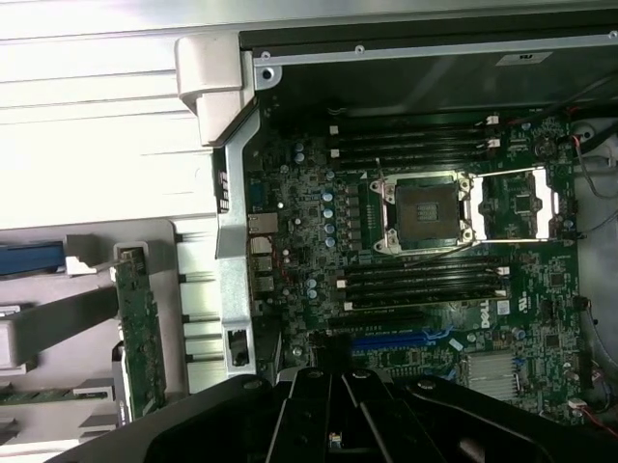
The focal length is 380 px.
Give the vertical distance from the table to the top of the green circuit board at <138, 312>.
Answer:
3.1 in
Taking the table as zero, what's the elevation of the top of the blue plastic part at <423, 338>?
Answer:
1.2 in
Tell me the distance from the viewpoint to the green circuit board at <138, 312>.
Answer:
12.3 in
